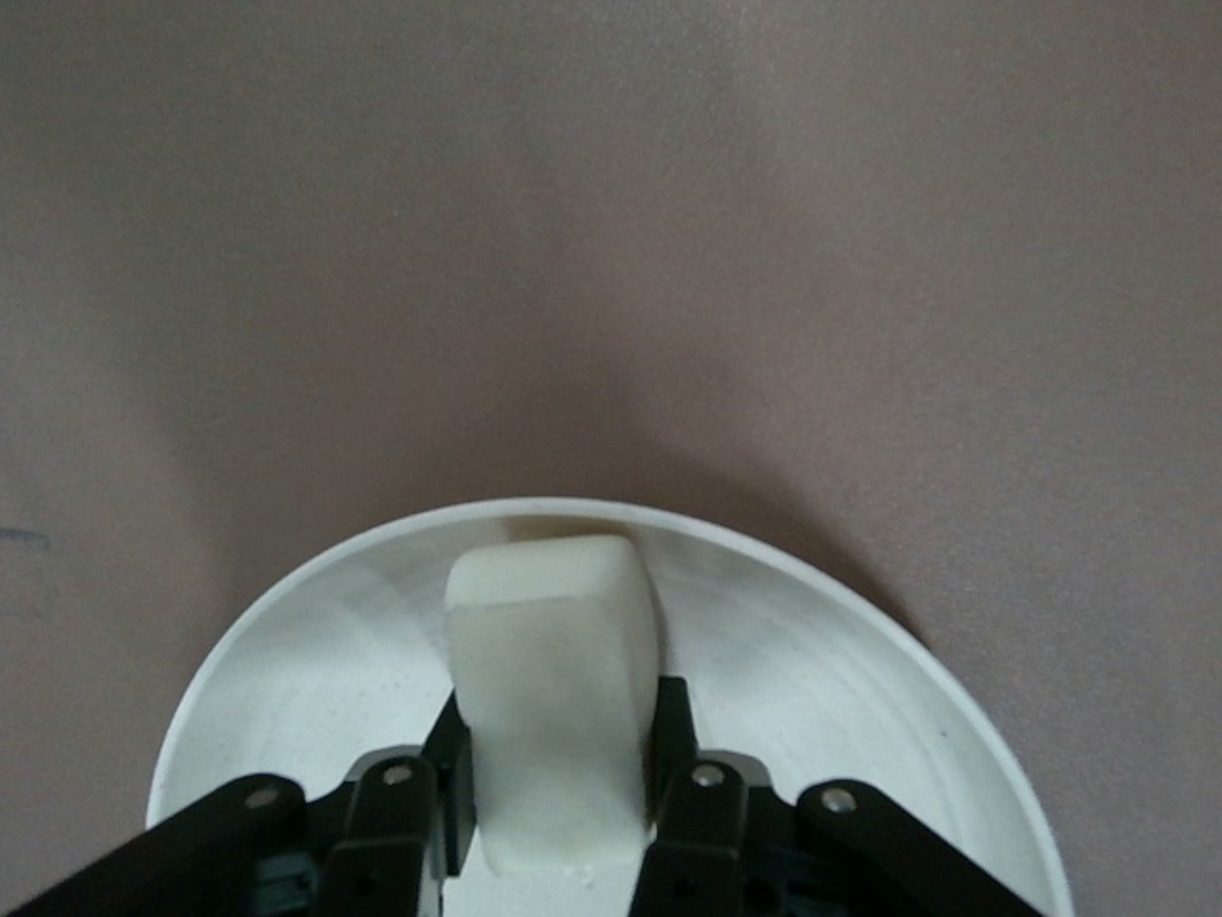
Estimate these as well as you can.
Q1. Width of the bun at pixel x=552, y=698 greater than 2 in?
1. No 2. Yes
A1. 1.

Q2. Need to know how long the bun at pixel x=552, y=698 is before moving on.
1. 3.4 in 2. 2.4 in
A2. 2.

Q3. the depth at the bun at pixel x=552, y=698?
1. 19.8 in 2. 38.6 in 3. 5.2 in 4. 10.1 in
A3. 3.

